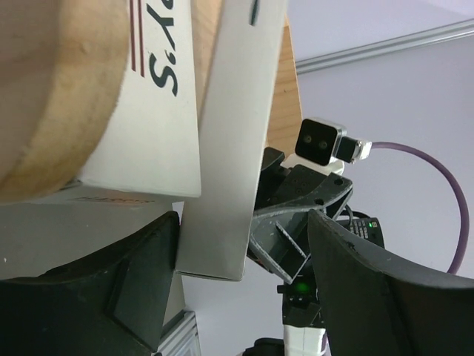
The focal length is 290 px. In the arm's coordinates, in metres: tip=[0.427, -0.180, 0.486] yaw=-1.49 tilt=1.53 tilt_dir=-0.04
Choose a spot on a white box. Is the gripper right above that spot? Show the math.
White box: pixel (144, 162)
Where the gripper would land: (233, 217)
Gap right in the image ~ -0.075 m
Gap up in the image ~ -0.017 m, after correcting for the viewing angle (in raw pixels, the point is above the landing spot)
Image right, in the arm's axes = (cos(yaw), sin(yaw)) = (cos(-1.49), sin(-1.49)) = (0.081, -0.997)
Image up, in the arm's axes = (-sin(yaw), cos(yaw)) = (0.997, 0.081)
Move = gap right * image right + gap up * image up = -0.075 * (0.081, -0.997) + (-0.017) * (0.997, 0.081) = (-0.023, 0.073) m
New position = tip + move = (0.427, -0.180) + (-0.023, 0.073) = (0.404, -0.107) m
Length of the move = sqrt((-0.023)**2 + 0.073**2) = 0.077 m
Lined up (within 0.02 m)? 0.077 >= 0.02, so no
